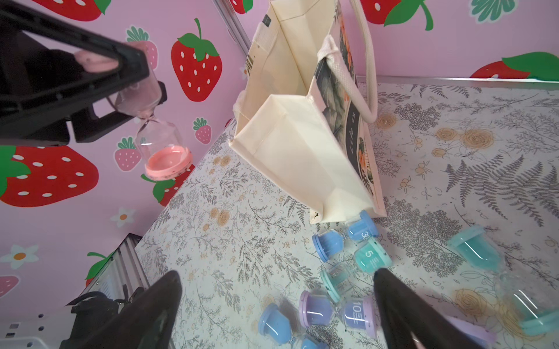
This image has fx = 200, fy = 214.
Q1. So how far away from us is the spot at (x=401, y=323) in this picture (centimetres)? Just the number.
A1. 7.8

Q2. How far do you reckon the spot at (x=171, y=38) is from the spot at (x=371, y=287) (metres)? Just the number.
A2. 0.754

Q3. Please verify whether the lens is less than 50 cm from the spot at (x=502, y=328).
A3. Yes

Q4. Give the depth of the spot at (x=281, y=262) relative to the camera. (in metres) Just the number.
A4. 0.379

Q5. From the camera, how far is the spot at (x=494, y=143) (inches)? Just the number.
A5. 12.4

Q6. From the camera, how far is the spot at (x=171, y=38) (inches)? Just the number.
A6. 22.8

